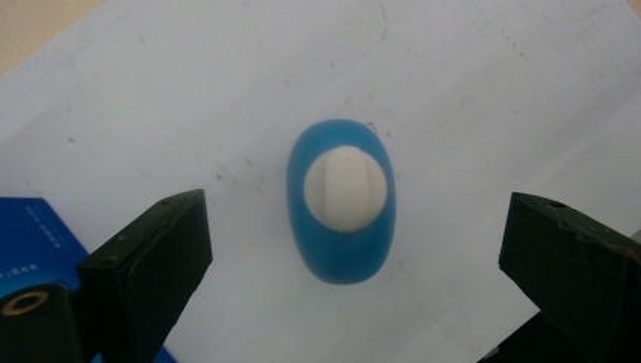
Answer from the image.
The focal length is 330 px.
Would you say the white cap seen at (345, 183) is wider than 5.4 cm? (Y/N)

N

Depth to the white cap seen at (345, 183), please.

12.0 cm

